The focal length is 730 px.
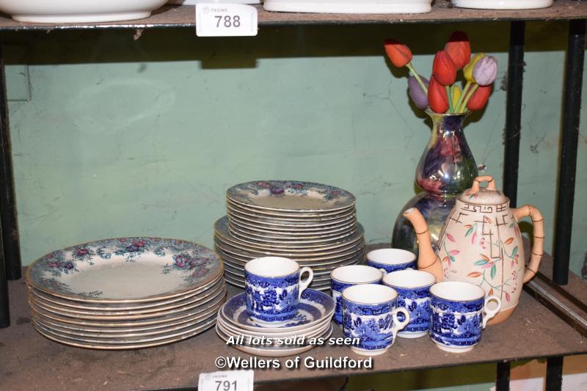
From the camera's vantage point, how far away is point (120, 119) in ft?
4.99

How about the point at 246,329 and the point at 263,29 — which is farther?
the point at 263,29

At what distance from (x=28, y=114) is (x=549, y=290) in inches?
43.1

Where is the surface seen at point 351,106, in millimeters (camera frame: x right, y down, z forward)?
(128, -197, 1597)

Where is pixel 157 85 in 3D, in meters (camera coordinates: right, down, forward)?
(-0.28, -0.23, 1.51)

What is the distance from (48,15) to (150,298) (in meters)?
0.45

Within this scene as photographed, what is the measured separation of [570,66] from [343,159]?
1.75ft

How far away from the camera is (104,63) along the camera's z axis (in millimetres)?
1484

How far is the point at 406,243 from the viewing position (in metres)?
1.47

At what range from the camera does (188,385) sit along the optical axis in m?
1.08

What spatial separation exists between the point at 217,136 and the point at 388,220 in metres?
0.45

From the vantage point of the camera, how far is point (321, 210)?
132cm

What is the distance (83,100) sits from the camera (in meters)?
1.50

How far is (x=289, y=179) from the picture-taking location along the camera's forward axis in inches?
63.7

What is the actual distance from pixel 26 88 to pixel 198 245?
489 millimetres

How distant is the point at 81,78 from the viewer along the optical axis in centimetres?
148

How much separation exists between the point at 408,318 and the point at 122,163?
72 cm

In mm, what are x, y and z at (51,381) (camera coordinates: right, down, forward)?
(-361, 279, 1086)

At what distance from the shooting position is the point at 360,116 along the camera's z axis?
1.61 m

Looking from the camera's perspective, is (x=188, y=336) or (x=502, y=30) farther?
(x=502, y=30)

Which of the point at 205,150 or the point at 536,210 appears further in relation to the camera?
the point at 205,150
